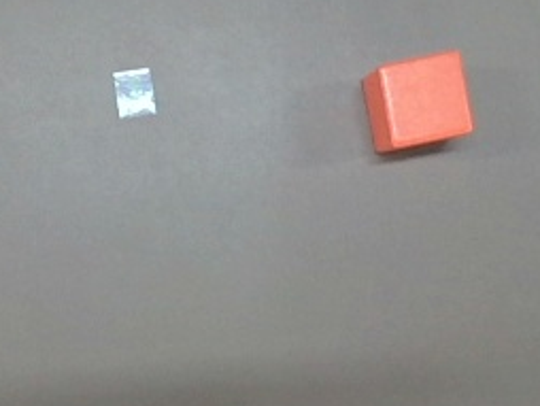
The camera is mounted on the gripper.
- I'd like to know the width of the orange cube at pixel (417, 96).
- 5.8 centimetres.
